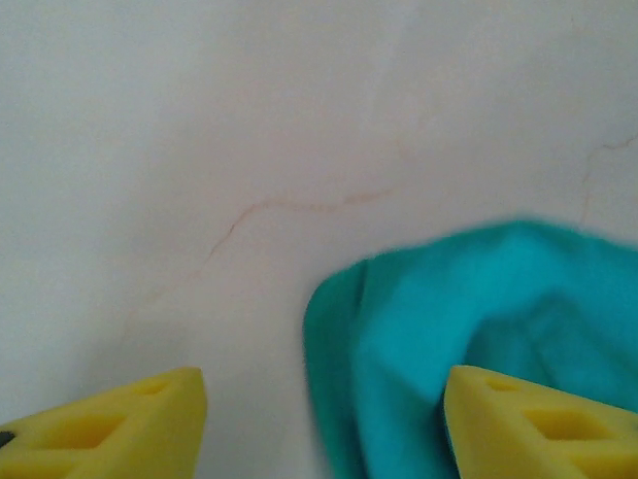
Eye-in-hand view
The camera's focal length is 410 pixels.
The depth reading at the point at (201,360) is 0.144 m.
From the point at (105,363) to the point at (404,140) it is 0.162 m.
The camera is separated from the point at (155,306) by 0.142 m.
